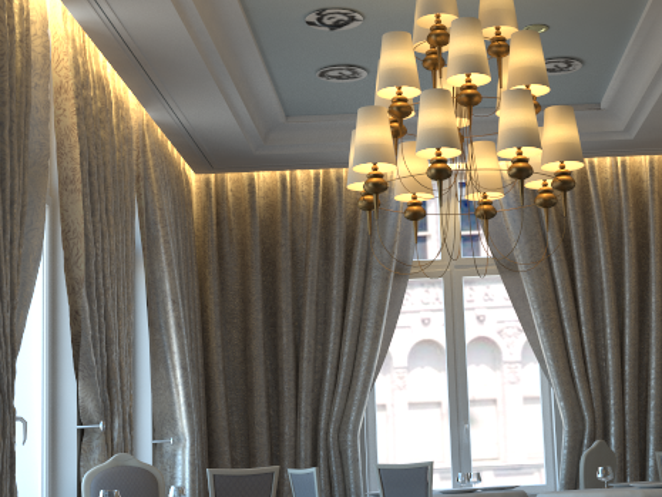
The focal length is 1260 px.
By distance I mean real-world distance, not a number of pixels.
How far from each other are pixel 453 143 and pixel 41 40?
2.85 m

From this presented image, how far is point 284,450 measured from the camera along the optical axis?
12.1 meters

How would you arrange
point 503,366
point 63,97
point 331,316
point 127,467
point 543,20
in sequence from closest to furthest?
point 127,467, point 63,97, point 543,20, point 331,316, point 503,366

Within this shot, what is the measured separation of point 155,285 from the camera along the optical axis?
1106 centimetres

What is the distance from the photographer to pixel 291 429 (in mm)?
12176

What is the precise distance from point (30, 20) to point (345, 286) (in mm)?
5264

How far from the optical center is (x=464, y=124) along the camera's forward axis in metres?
8.19

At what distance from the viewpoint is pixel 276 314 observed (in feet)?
40.9

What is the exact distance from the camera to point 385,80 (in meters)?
7.36

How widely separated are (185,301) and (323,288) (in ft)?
5.32

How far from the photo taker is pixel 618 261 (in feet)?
41.0

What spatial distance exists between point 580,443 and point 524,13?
4.59 m

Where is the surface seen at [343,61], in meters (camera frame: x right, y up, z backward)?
(0.11, 1.50, -10.24)

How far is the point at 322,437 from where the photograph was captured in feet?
39.8

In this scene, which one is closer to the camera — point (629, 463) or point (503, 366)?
point (629, 463)

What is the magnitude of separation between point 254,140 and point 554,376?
11.9 feet

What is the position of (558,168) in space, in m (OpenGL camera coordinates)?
(1.37, 0.48, -7.52)

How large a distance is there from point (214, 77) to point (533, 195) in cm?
404

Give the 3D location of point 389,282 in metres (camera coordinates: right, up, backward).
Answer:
(0.57, -0.34, -12.36)

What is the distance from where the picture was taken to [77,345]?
28.7ft

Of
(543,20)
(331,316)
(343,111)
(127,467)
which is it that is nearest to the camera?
(127,467)

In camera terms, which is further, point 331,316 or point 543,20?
point 331,316

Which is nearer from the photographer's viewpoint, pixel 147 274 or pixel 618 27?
pixel 618 27
